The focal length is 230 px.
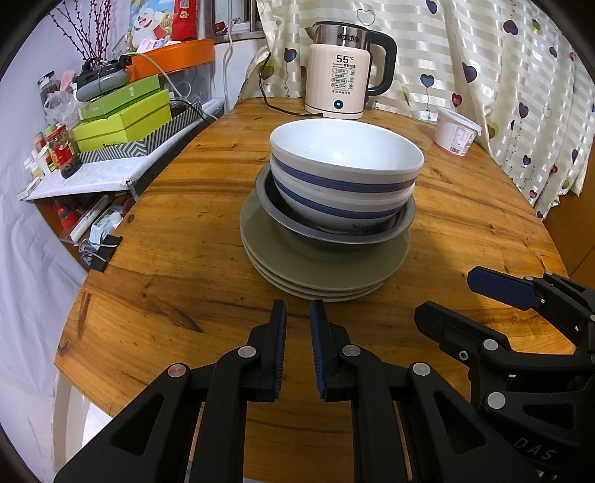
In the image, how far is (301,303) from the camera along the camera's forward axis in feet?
0.581

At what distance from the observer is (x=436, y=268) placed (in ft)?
0.659

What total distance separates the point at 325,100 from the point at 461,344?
50.9 centimetres

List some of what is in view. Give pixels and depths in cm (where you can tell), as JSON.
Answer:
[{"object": "white tub", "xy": [455, 135], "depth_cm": 36.0}, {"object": "grey metal bowl", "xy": [335, 233]}, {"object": "cream electric kettle", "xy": [341, 85], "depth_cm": 38.7}, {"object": "round wooden table", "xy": [179, 241], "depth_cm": 21.3}]

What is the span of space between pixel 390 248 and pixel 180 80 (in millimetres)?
630

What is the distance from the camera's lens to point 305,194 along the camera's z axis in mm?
133

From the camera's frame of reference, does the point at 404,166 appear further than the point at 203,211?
No

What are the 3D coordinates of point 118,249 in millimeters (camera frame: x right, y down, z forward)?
(-204, 1, 203)

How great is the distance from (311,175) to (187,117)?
0.478 meters

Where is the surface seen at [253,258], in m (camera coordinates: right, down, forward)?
(-0.031, 0.007, 0.166)

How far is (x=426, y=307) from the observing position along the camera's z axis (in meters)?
0.099

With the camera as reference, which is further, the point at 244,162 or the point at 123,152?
the point at 123,152

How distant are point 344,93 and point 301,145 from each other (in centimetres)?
34.9

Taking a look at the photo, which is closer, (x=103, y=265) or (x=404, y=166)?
(x=404, y=166)

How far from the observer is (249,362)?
73 mm

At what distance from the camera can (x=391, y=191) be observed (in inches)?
4.80

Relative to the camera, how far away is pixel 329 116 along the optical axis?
44.8 cm

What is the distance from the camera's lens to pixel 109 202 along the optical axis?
0.591 metres
